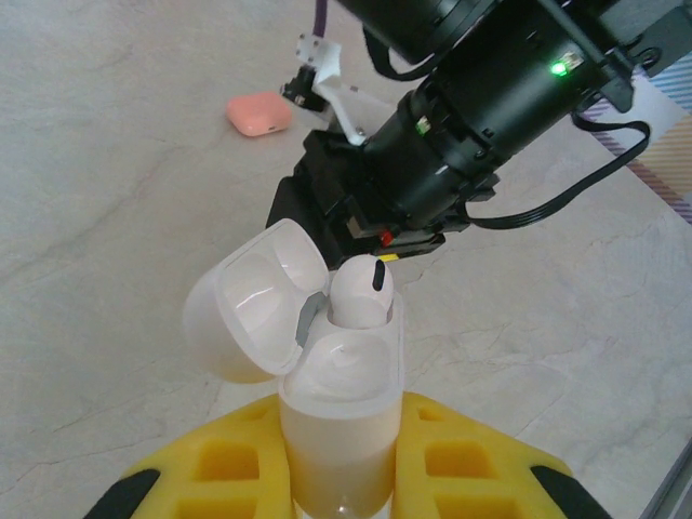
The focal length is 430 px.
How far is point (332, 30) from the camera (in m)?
0.571
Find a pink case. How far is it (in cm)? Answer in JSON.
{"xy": [257, 114], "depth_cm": 39.8}
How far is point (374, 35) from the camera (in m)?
0.172
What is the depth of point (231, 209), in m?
0.350
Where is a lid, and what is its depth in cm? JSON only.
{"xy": [241, 314], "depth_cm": 7.2}
